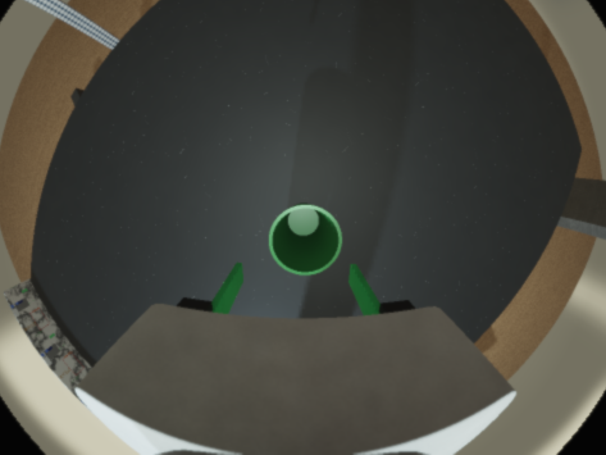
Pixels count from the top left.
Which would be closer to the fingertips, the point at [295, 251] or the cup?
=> The point at [295, 251].
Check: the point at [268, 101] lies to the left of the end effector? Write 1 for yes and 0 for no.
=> 1
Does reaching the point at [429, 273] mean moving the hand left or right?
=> Right.
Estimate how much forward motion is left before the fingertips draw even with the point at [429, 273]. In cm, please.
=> 16.2 cm.
